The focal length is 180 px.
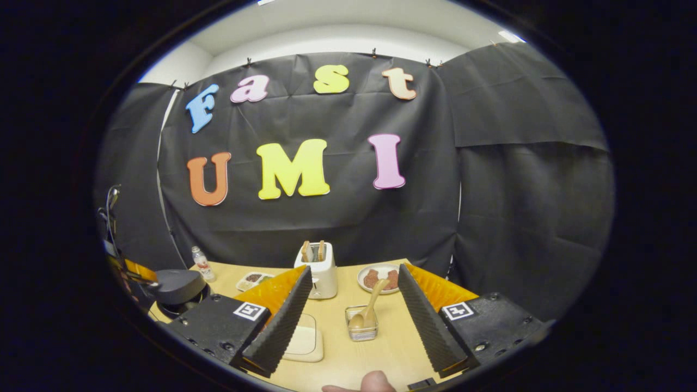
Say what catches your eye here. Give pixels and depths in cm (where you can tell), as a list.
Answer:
- white toaster [320, 269]: 48.8 cm
- wooden table [381, 348]
- clear chopstick holder [360, 326]
- clear lid [301, 342]

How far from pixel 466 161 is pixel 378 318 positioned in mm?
955

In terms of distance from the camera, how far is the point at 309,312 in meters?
0.44

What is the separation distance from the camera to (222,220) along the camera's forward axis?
28.73 inches

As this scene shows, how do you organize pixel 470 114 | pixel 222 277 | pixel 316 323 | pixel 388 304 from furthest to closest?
pixel 470 114 > pixel 222 277 > pixel 388 304 > pixel 316 323

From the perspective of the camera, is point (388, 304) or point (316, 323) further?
point (388, 304)

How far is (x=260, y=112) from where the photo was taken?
72.4 cm

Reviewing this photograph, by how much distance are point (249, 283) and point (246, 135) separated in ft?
2.61

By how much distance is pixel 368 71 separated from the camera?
79.4 cm

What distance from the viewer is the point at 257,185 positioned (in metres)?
0.77

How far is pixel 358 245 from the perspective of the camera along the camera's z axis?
84.8cm

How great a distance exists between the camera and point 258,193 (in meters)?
0.77

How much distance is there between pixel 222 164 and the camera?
2.332 feet

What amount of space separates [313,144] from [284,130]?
0.581ft

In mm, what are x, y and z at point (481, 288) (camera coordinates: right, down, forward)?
(729, 560, 634)

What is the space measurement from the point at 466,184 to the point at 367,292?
0.81 meters

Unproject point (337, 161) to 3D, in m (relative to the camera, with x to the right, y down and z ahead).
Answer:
(-0.065, -0.213, 0.821)

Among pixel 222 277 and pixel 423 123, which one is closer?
pixel 222 277
